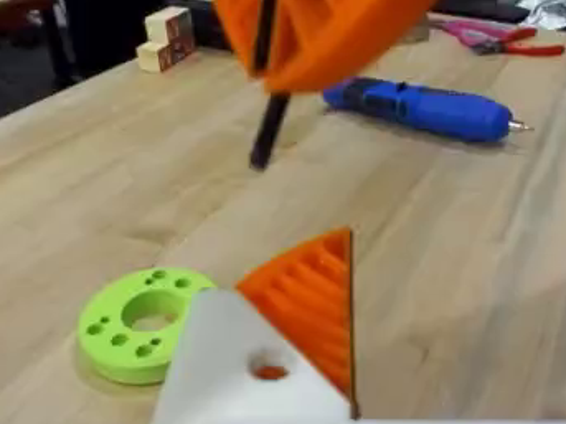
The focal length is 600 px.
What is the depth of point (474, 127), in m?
0.587
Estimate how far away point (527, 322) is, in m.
0.400
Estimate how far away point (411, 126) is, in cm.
63.7
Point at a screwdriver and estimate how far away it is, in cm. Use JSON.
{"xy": [461, 116], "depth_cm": 58.8}
